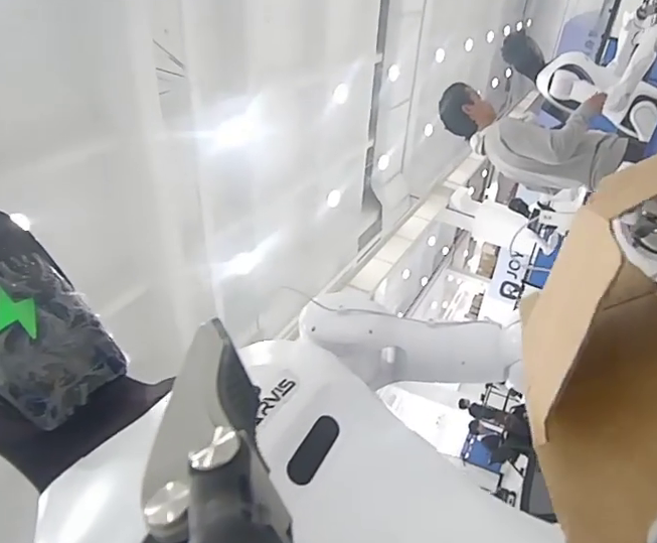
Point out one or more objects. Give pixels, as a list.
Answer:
- carton (631, 388)

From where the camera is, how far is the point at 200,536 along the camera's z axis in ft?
0.26

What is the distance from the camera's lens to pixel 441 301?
20.417 feet

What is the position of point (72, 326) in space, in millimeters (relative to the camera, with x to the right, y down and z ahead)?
(-236, 53, 515)

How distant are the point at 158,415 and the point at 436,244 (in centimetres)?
630.3

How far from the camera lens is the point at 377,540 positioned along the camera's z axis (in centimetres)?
37.5

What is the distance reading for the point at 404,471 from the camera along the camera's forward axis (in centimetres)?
42.7

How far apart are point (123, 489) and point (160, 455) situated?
0.35 meters

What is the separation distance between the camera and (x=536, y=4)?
6.50m

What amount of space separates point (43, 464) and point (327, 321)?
0.31 metres

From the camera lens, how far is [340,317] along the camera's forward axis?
61.7 cm

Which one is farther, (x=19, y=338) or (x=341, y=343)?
(x=341, y=343)

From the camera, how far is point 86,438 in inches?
19.22

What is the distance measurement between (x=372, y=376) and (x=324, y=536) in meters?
0.27

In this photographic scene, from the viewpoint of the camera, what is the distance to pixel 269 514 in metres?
0.08

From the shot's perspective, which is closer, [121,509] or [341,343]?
[121,509]

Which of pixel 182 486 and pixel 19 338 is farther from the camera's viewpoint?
pixel 19 338

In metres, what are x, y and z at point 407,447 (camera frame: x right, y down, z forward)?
(0.078, 0.169, 0.452)
